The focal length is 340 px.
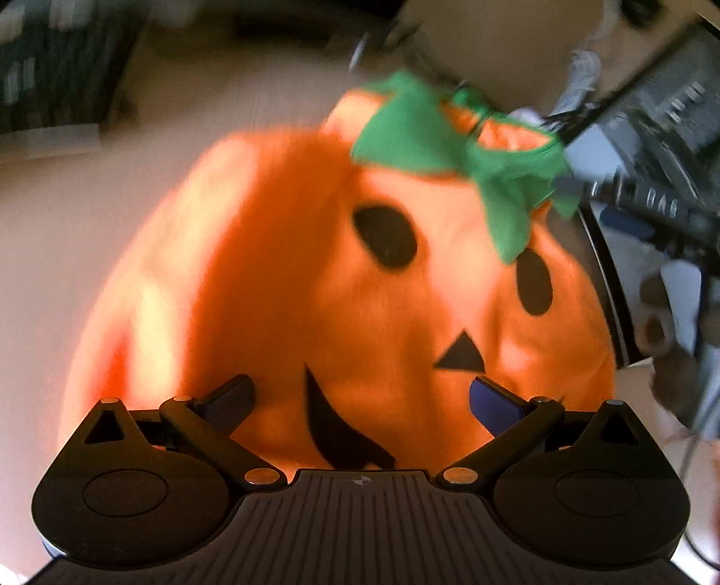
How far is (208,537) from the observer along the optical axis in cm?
4.0

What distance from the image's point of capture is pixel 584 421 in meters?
0.079

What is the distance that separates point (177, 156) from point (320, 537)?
0.248 metres

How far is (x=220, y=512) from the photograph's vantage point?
0.047m

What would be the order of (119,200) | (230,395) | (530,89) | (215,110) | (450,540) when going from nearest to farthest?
(450,540), (230,395), (119,200), (215,110), (530,89)

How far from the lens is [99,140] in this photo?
173 millimetres

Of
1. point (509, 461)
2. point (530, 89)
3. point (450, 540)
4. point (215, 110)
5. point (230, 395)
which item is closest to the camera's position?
point (450, 540)

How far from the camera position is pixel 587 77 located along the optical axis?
1.134 ft

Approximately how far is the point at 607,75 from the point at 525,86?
0.493ft

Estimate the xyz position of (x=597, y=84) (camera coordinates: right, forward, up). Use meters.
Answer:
(0.362, 0.345, 0.333)

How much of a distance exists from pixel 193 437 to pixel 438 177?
0.711ft

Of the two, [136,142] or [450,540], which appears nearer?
[450,540]

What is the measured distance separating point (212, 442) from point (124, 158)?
221mm

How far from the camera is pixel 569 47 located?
315 mm

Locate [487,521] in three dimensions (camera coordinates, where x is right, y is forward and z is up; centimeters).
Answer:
(2.1, 4.6, -3.9)

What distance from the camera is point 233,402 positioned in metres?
0.113

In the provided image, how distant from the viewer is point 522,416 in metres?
0.096

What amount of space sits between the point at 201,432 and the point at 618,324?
457 mm

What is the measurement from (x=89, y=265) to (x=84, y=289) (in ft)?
0.051

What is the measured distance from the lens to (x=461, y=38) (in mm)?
348

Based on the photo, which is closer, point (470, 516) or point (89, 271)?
point (470, 516)

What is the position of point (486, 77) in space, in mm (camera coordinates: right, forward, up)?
(182, 400, 332)

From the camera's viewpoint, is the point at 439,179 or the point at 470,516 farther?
the point at 439,179
